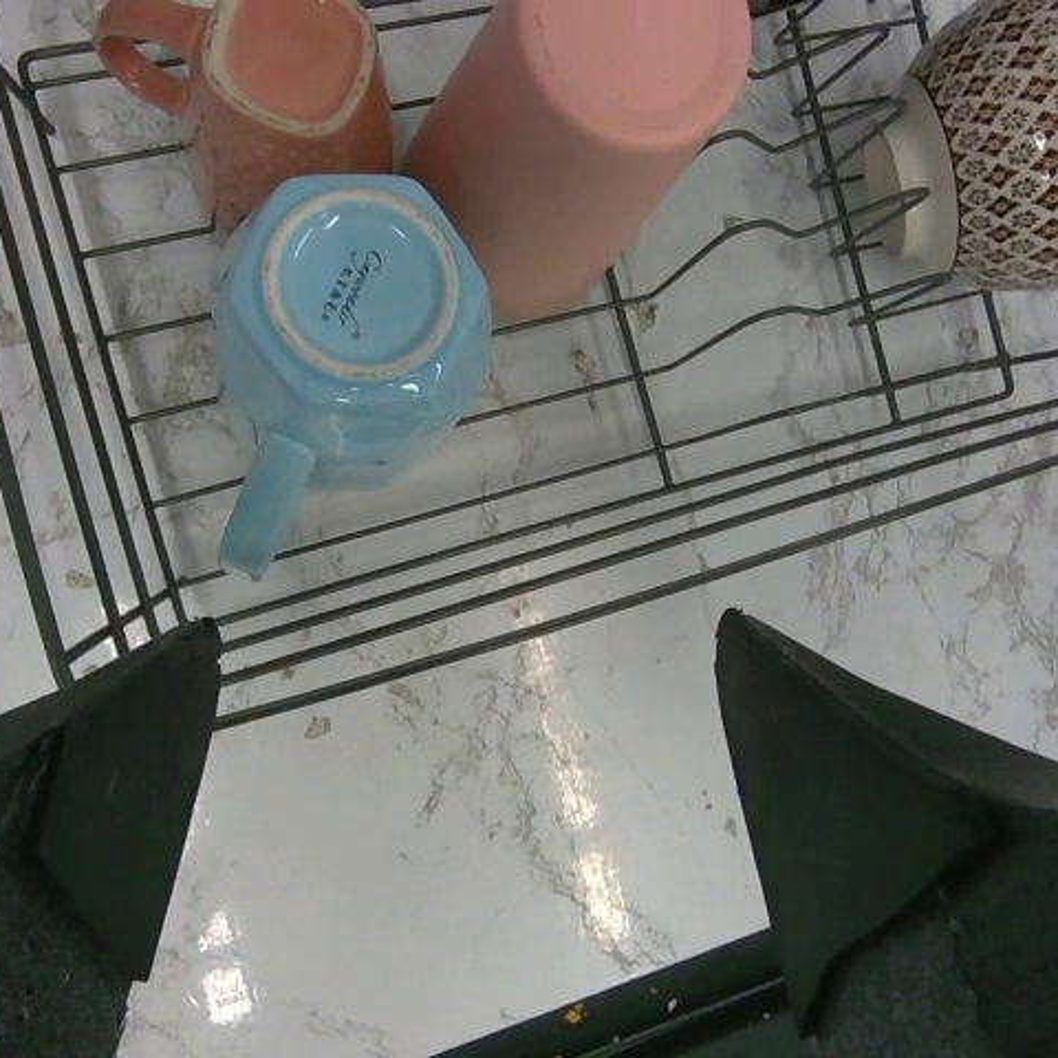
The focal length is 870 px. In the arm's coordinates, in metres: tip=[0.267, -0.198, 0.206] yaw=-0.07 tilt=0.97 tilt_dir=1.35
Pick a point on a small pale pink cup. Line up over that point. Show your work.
Small pale pink cup: at (578, 109)
Spot straight below the gripper: (369, 616)
Error right in the image ≈ 0.036 m
Error up in the image ≈ 0.121 m
Image right, in the arm's axes = (cos(yaw), sin(yaw)) = (cos(-0.07), sin(-0.07)) = (0.998, -0.070)
Image up, in the arm's axes = (-sin(yaw), cos(yaw)) = (0.070, 0.998)
Move = error right × image right + error up × image up = 0.036 × (0.998, -0.070) + 0.121 × (0.070, 0.998) = (0.044, 0.118) m
New position = tip + move = (0.267, -0.198) + (0.044, 0.118) = (0.311, -0.080) m
Distance to move = √(0.044² + 0.118²) = 0.126 m
Lined up to begin with (within 0.02 m)? 0.126 ≥ 0.02, so no
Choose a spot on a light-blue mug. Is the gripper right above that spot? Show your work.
Light-blue mug: at (353, 309)
Spot straight below the gripper: (369, 616)
Error right in the image ≈ -0.015 m
Error up in the image ≈ 0.076 m
Image right, in the arm's axes = (cos(yaw), sin(yaw)) = (cos(-0.07), sin(-0.07)) = (0.998, -0.070)
Image up, in the arm's axes = (-sin(yaw), cos(yaw)) = (0.070, 0.998)
Move = error right × image right + error up × image up = -0.015 × (0.998, -0.070) + 0.076 × (0.070, 0.998) = (-0.010, 0.077) m
New position = tip + move = (0.267, -0.198) + (-0.010, 0.077) = (0.257, -0.121) m
Distance to move = √((-0.010)² + 0.077²) = 0.078 m
Lined up (within 0.02 m)? 0.078 ≥ 0.02, so no
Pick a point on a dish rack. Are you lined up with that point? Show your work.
Dish rack: at (876, 439)
Spot straight below the gripper: (369, 616)
Error right in the image ≈ 0.226 m
Error up in the image ≈ 0.076 m
Image right, in the arm's axes = (cos(yaw), sin(yaw)) = (cos(-0.07), sin(-0.07)) = (0.998, -0.070)
Image up, in the arm's axes = (-sin(yaw), cos(yaw)) = (0.070, 0.998)
Move = error right × image right + error up × image up = 0.226 × (0.998, -0.070) + 0.076 × (0.070, 0.998) = (0.231, 0.060) m
New position = tip + move = (0.267, -0.198) + (0.231, 0.060) = (0.498, -0.138) m
Distance to move = √(0.231² + 0.060²) = 0.239 m
Lined up (within 0.02 m)? 0.239 ≥ 0.02, so no
